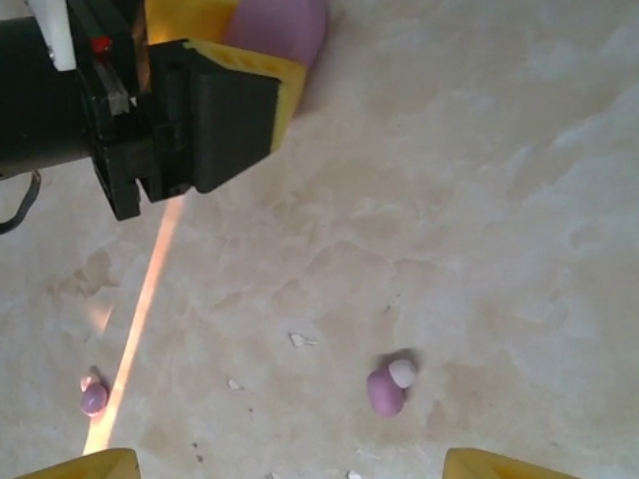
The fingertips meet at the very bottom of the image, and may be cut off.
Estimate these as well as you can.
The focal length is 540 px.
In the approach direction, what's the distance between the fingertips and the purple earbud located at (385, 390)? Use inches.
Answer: 5 in
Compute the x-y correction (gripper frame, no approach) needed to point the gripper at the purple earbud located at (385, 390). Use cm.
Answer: 4 cm right, 8 cm down
